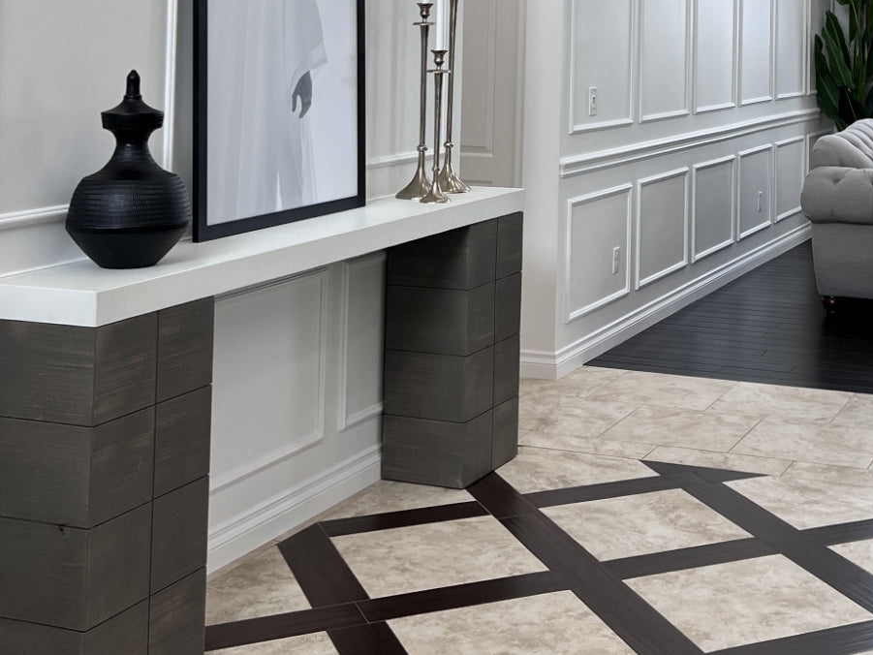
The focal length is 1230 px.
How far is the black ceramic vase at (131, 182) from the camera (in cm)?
231.8
